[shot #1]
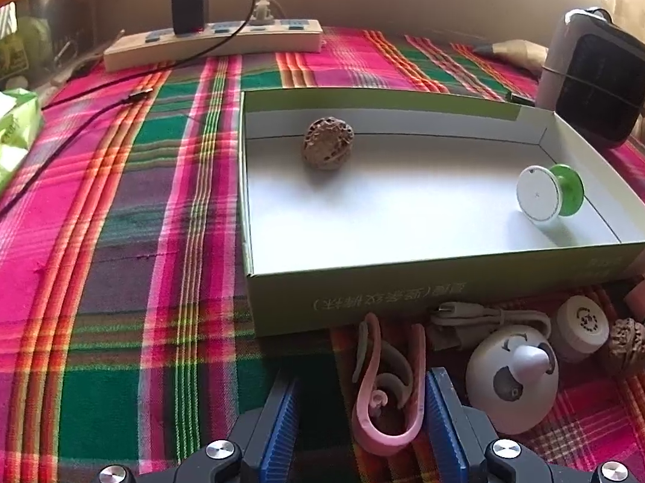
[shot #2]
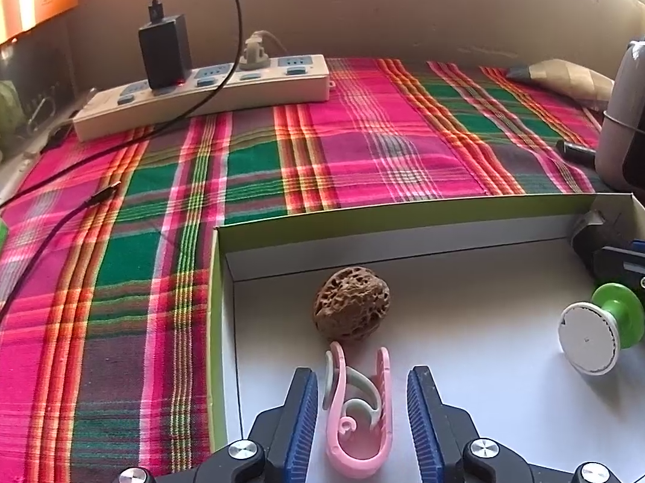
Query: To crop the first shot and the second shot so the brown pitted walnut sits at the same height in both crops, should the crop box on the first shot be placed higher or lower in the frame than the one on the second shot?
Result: Higher
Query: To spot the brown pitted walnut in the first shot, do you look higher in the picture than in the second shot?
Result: Yes
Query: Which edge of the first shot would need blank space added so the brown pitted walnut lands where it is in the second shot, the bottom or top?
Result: Top
